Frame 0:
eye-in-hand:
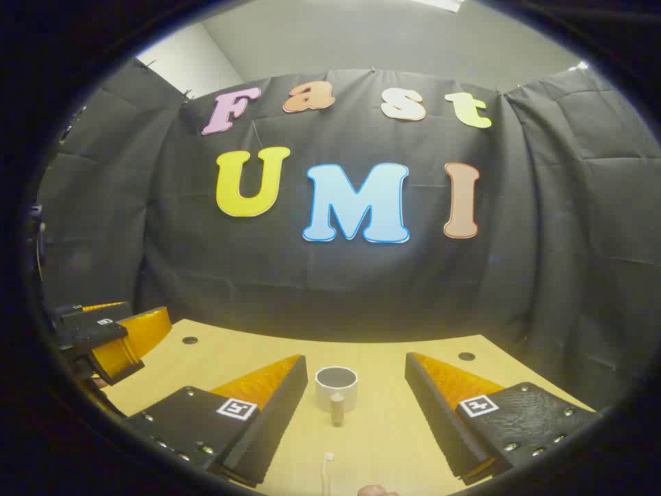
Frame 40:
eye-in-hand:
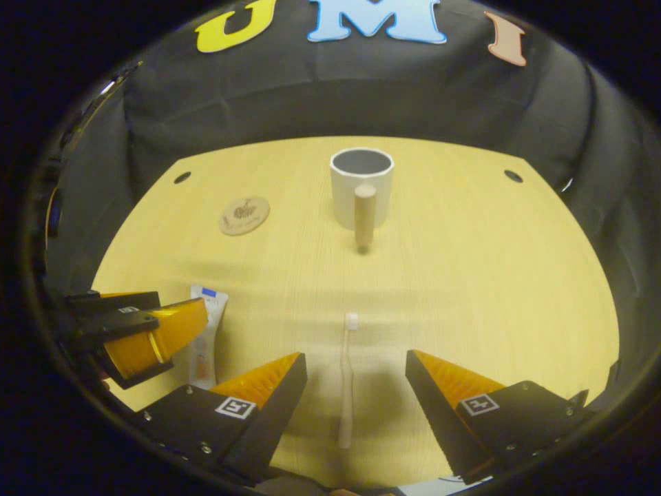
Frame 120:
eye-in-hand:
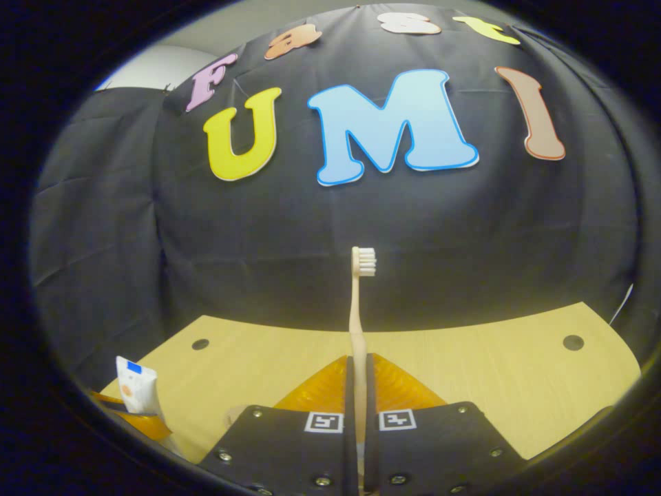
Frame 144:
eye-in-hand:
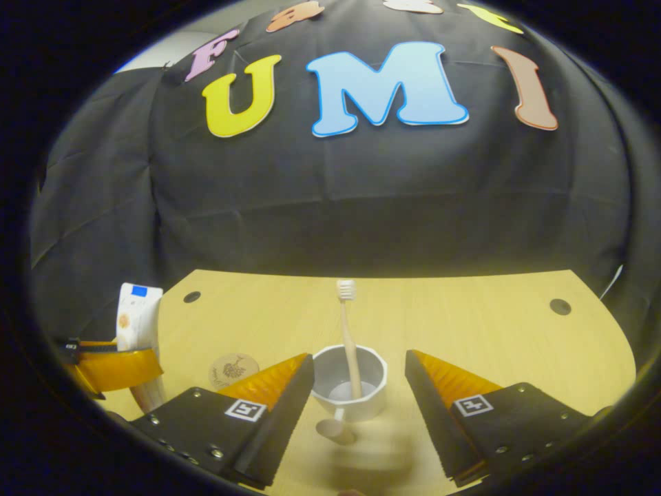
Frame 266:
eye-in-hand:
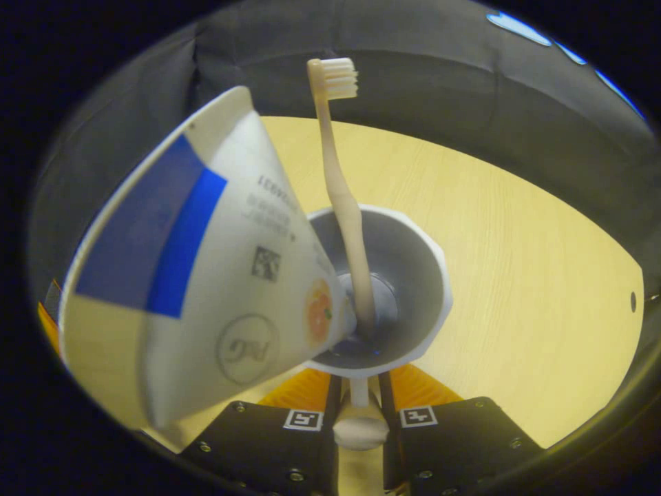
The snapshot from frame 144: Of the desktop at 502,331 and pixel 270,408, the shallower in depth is pixel 270,408.
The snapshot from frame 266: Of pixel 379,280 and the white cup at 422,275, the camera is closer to the white cup at 422,275.
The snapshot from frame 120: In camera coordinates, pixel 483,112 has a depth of 301 mm.
